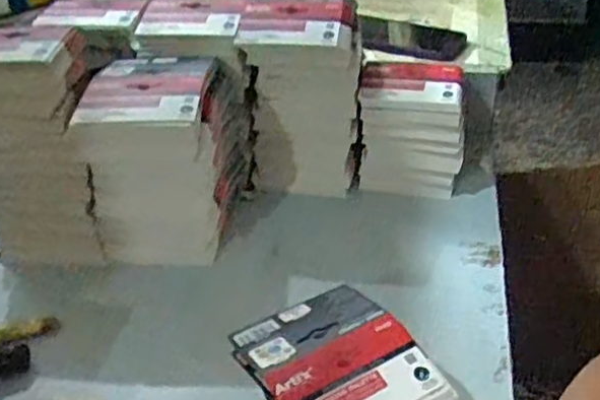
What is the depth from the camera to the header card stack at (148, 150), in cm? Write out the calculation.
Edges: (159, 58), (159, 264)
Real size across the view ≈ 19.5 cm
Apparent size = 264 − 58 = 206 px
Focal length ≈ 680 px
Distance from the camera = focal length × real size ÷ apparent size = 680 × 19.5 ÷ 206 = 64.4 cm
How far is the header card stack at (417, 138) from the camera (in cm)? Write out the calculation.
Edges: (410, 62), (410, 195)
Real size across the view ≈ 14.5 cm
Apparent size = 195 − 62 = 133 px
Distance from the camera = focal length × real size ÷ apparent size = 680 × 14.5 ÷ 133 = 74.1 cm
